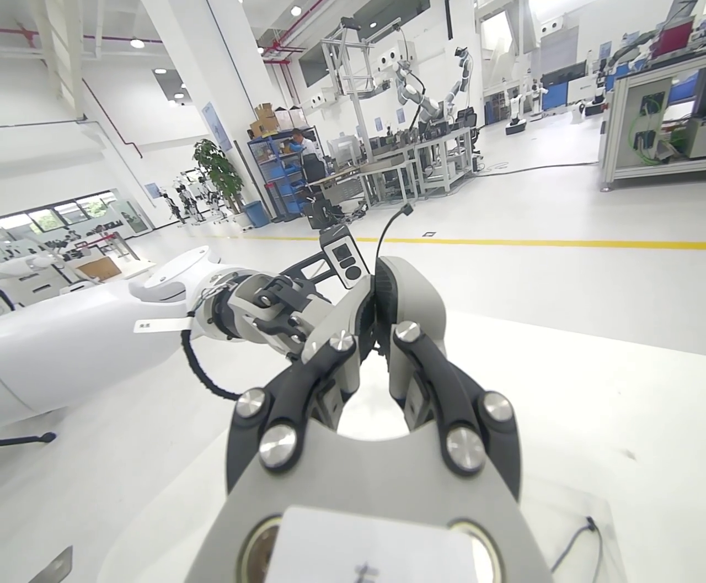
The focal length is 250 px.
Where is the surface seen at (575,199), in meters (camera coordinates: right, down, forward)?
(1.991, -0.723, 2.433)

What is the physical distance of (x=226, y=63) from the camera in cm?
400.2

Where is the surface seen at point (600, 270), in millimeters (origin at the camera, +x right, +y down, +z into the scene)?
(1419, -11, 1537)

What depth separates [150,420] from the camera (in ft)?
4.792

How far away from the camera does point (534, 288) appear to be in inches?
61.77

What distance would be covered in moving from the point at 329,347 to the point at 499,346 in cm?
44.7

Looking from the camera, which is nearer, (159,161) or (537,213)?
(537,213)

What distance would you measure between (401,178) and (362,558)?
156.09 inches

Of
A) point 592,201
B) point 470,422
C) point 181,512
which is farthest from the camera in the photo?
point 592,201

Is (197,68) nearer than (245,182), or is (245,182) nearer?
(197,68)

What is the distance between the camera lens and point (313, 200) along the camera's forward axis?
13.002 ft

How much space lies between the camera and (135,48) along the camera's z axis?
4.950 meters

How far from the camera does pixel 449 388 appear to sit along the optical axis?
2.74 inches

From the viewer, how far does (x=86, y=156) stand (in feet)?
16.419

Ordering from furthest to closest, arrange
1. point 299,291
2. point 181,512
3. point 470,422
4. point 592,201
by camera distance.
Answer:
point 592,201 > point 181,512 > point 299,291 > point 470,422

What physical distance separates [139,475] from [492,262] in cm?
245.2

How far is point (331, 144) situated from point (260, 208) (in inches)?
81.79

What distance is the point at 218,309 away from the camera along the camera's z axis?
0.222 meters

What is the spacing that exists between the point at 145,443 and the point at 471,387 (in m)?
1.993

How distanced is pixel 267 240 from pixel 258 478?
14.805 ft

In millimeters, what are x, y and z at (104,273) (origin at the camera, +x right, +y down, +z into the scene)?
(-2191, 9, 1995)

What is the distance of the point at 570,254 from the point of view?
68.74 inches

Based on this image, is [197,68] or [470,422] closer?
[470,422]
